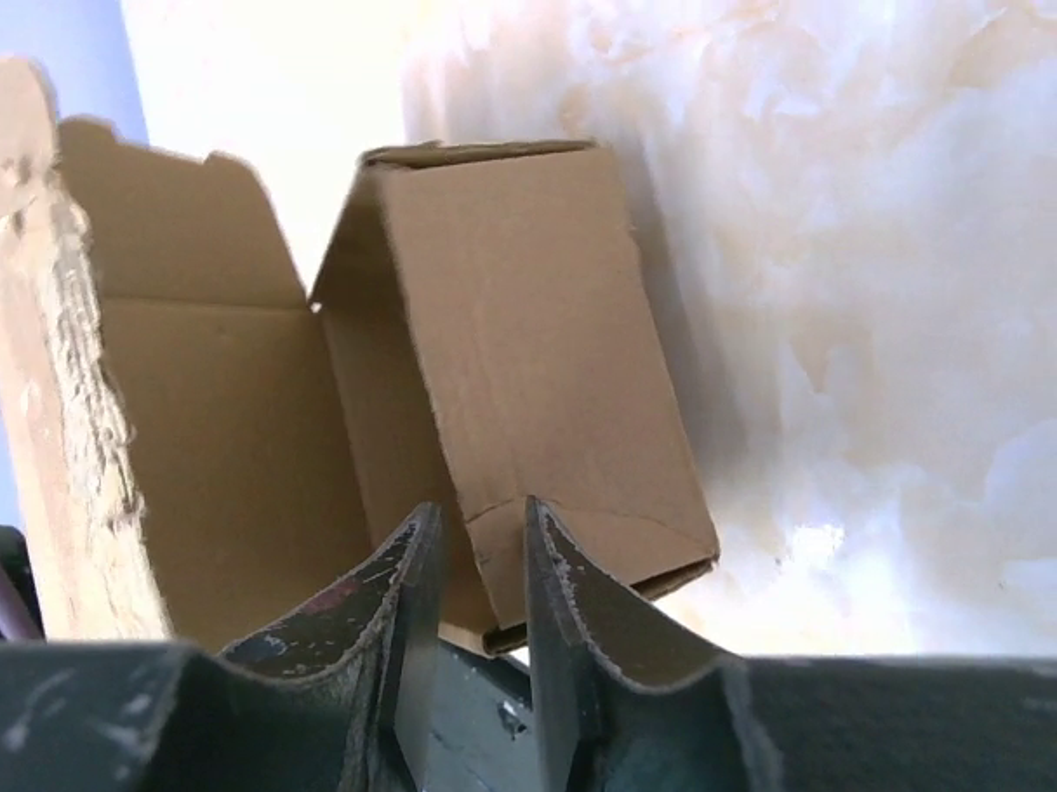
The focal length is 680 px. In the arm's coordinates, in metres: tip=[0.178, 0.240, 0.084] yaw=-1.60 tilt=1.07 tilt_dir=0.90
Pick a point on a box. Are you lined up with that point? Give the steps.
Box: pixel (219, 452)
Where the gripper would land if it went straight down: (483, 514)
Error right in the picture ≈ -0.075 m
Error up in the picture ≈ -0.002 m
Picture right, in the arm's axes = (cos(yaw), sin(yaw)) = (cos(-1.60), sin(-1.60)) = (-0.029, -1.000)
Picture up, in the arm's axes = (-sin(yaw), cos(yaw)) = (1.000, -0.029)
Move = error right · picture right + error up · picture up = -0.075 · (-0.029, -1.000) + (-0.002) · (1.000, -0.029) = (0.000, 0.075) m
Goal = tip + move = (0.178, 0.240) + (0.000, 0.075) = (0.178, 0.315) m
Distance to move = √(0.000² + 0.075²) = 0.075 m
Lined up (within 0.02 m)? 0.075 ≥ 0.02, so no
